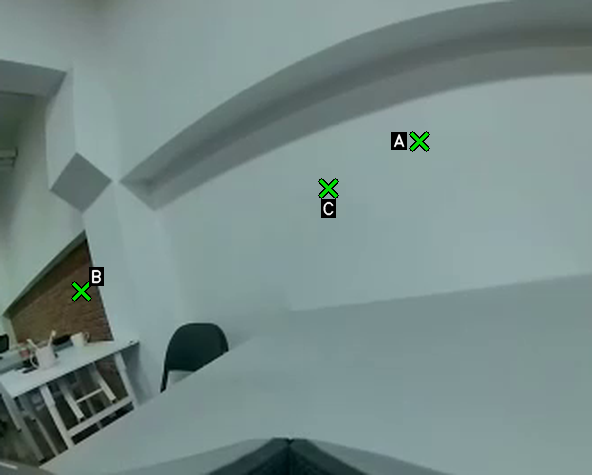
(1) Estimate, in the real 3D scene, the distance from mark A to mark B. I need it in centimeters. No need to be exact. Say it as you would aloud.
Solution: two hundred thirty-two centimetres
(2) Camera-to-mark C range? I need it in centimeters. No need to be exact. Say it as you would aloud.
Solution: eighty-four centimetres
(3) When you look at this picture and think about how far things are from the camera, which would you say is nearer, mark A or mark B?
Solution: mark A
